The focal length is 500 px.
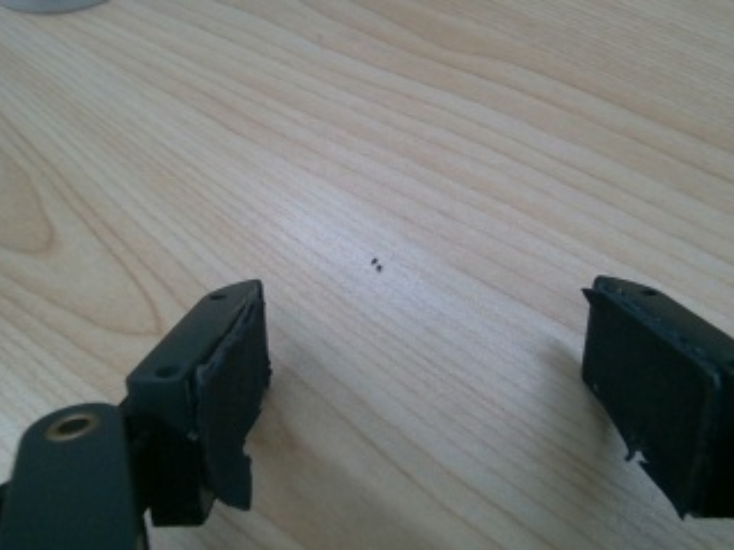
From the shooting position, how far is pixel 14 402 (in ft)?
0.354

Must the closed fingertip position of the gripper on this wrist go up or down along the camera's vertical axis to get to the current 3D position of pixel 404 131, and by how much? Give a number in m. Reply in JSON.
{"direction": "up", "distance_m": 0.048}

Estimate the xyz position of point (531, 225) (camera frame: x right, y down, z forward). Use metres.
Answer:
(0.042, -0.013, 0.125)

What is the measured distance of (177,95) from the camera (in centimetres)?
15.3

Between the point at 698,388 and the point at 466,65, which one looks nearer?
the point at 698,388

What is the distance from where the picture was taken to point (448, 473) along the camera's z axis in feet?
0.320

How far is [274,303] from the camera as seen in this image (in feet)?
0.385

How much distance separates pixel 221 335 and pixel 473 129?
0.100 m

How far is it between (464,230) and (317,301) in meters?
0.041

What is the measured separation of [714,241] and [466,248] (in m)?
0.063

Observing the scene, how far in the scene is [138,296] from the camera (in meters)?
0.118

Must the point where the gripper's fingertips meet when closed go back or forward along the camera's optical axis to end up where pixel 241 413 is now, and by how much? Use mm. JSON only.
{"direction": "back", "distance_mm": 35}

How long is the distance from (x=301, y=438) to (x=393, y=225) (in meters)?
0.056

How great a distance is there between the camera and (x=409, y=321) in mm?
112

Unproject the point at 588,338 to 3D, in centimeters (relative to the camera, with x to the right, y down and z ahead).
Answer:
(4.3, 1.2, 9.4)

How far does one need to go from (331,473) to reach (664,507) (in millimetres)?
65

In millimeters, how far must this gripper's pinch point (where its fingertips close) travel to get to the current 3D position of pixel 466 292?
11

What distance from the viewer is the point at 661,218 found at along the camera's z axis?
0.125 metres

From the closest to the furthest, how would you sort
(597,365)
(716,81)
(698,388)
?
(698,388)
(597,365)
(716,81)

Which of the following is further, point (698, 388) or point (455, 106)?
point (455, 106)

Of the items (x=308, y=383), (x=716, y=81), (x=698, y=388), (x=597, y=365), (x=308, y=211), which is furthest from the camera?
(x=716, y=81)

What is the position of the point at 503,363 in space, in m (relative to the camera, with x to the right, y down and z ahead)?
(0.029, 0.019, 0.106)

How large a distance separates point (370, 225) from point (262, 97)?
58 mm

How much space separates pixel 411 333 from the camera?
11.0 centimetres

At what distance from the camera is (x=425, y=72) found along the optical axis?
0.155m

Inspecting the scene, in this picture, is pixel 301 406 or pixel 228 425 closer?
pixel 228 425

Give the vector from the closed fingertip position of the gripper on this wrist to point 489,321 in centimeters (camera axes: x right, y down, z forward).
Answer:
(1.5, 0.4, 0.0)
